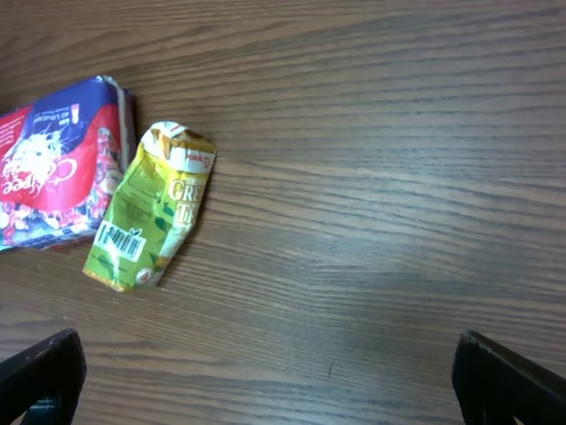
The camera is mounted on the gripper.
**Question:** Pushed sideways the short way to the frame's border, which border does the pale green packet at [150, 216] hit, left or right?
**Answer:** left

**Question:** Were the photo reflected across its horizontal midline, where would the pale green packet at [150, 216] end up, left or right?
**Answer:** left

